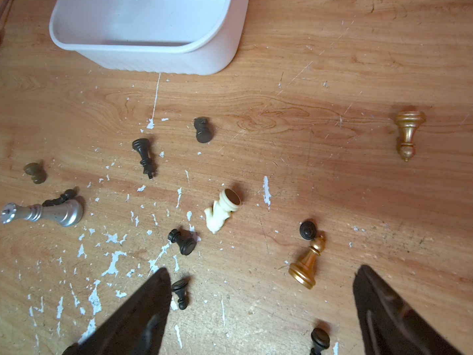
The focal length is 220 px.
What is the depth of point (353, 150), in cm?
22.7
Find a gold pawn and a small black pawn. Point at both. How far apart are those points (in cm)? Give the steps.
Gold pawn: at (408, 120), depth ≈ 20.1 cm
Small black pawn: at (186, 244), depth ≈ 22.7 cm
Offset in the image plane ≈ 23.9 cm
Depth offset = 22.7 - 20.1 = 2.6 cm
Distance = √(offset in the image plane² + depth offset²) = √(23.9² + 2.6²) = 24.0 cm
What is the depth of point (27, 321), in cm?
26.2
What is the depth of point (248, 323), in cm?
21.0
